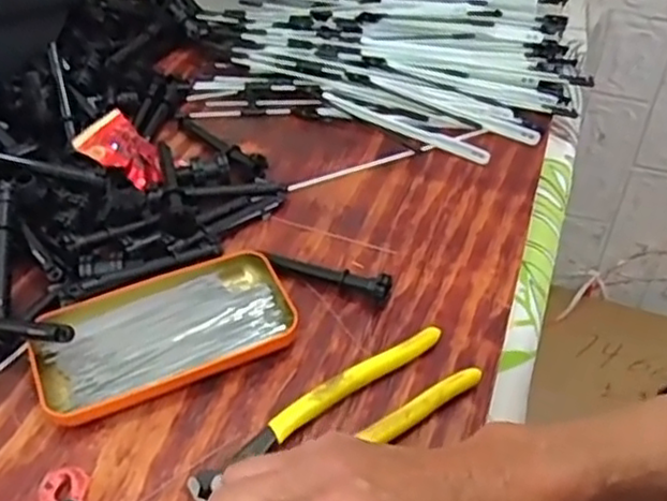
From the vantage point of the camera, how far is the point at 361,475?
0.315m

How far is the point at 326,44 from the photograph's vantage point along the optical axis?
25.65 inches

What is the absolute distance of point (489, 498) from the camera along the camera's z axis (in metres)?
0.326

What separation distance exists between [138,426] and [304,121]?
0.301 metres

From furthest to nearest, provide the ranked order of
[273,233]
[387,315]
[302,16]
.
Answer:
1. [302,16]
2. [273,233]
3. [387,315]

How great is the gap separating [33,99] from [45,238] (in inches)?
5.38

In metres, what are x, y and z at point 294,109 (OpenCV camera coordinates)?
(-0.032, -0.117, 0.624)

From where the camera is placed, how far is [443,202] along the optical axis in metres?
0.542

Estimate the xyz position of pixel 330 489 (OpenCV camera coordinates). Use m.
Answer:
(-0.001, 0.100, 0.310)

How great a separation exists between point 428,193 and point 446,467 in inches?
10.18

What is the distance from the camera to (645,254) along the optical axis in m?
1.074

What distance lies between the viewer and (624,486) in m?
0.337

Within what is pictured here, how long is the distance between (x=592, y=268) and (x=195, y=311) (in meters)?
0.814

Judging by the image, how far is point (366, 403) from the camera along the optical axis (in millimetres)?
420

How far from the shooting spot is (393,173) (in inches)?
22.24

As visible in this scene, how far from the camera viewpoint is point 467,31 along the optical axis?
0.659 meters

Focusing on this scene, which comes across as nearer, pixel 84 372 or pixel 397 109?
pixel 84 372

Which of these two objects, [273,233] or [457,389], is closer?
[457,389]

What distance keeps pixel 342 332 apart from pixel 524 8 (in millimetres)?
418

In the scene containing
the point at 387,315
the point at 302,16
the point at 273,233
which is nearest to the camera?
the point at 387,315

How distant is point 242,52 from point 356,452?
415mm

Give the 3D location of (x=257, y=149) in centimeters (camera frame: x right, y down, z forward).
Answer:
(-5.9, -7.9, 58.9)

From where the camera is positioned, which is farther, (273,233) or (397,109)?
(397,109)
